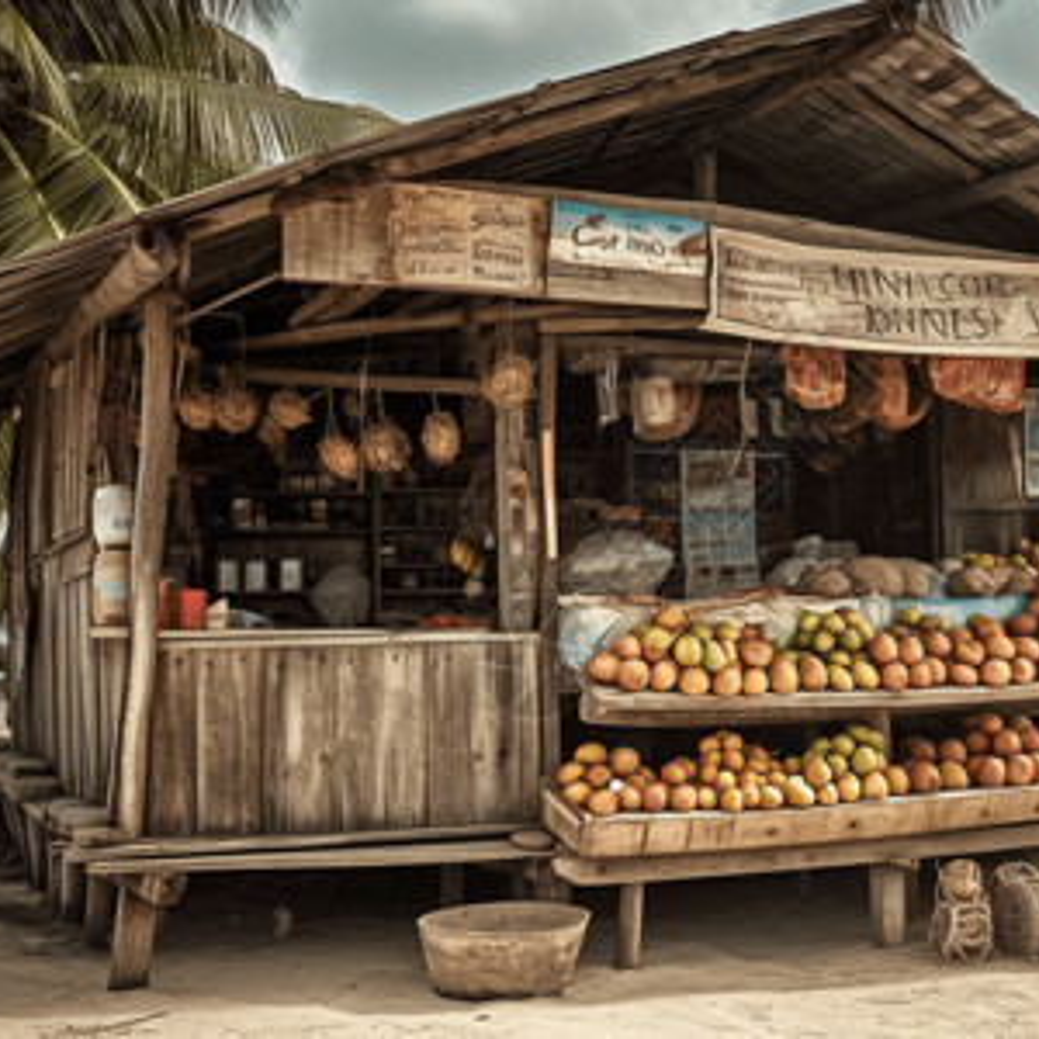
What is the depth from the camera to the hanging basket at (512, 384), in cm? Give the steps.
Edges: (509, 351), (509, 409)
True size parallel to the image plane: about 28.8 cm
Apparent size = 409 - 351 = 58 px
Focal length: about 1420 px
Distance = focal length * true size / apparent size = 1420 * 28.8 / 58 = 705.1 cm
